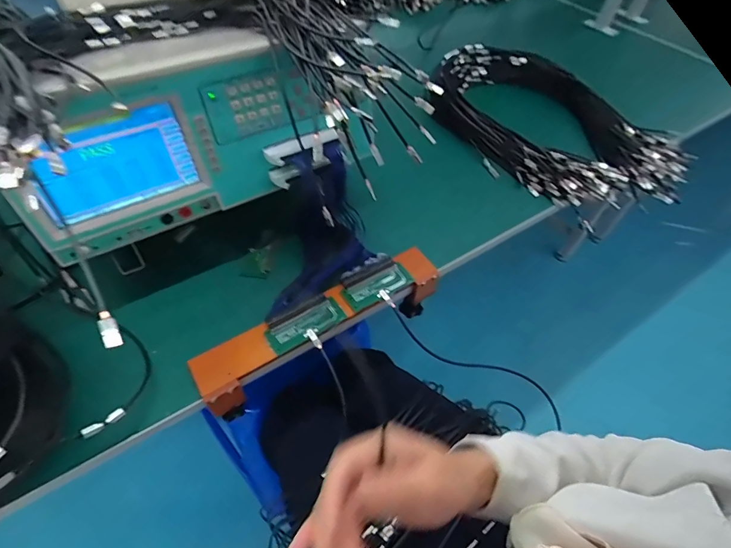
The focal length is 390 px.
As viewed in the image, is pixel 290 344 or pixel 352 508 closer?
pixel 352 508

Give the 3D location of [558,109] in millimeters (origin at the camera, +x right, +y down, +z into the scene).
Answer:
(402, -343, 810)

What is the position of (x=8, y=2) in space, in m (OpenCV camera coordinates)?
(-0.834, -0.636, 0.890)

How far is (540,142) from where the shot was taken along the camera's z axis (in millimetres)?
840

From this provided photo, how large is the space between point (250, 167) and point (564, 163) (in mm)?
533

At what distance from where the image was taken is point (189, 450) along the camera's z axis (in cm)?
96.1

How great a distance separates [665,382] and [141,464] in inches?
73.44

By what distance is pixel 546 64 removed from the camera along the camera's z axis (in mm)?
853

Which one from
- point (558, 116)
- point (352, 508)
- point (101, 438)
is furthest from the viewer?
point (558, 116)

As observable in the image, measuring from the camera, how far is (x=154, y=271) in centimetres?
55.3

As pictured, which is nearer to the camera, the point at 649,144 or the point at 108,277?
the point at 108,277

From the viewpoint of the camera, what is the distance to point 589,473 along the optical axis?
1.129ft

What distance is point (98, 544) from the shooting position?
32.37 inches

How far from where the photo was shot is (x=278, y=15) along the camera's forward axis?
0.436 m

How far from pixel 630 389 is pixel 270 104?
1.787m

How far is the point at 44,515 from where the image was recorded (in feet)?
2.612

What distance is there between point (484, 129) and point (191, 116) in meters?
0.520

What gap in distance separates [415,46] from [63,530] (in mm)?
1341

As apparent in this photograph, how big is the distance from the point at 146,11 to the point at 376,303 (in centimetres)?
52.8

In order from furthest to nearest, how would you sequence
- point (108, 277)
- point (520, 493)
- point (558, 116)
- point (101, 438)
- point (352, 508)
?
point (558, 116)
point (108, 277)
point (101, 438)
point (520, 493)
point (352, 508)

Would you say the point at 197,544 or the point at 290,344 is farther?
the point at 197,544

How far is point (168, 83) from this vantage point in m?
0.392

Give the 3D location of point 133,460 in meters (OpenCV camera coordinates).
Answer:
(-0.538, 0.433, 0.900)
